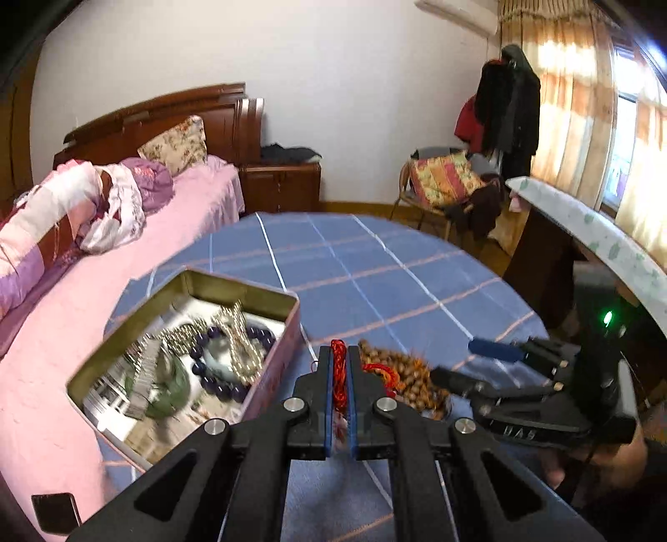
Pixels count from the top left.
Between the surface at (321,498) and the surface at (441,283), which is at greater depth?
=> The surface at (441,283).
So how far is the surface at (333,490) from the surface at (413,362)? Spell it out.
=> Fourteen centimetres.
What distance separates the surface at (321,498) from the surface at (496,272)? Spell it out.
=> One hundred ninety-six centimetres.
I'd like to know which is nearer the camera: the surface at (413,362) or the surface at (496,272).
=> The surface at (413,362).
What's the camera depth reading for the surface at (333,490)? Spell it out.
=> Fourteen centimetres.
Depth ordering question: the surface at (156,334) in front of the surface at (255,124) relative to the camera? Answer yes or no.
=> Yes.
